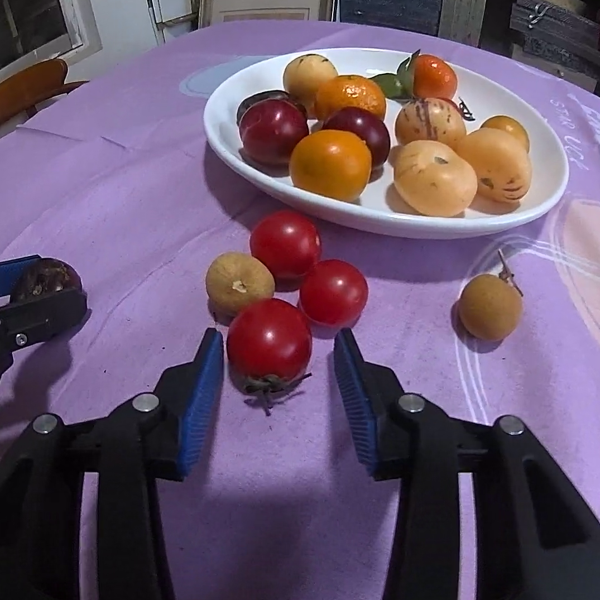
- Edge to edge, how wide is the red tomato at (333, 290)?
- about 2.6 centimetres
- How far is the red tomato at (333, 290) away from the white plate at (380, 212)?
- about 3.7 centimetres
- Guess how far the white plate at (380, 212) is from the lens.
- about 13.2 centimetres
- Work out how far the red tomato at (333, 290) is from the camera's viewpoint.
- about 12.9 centimetres
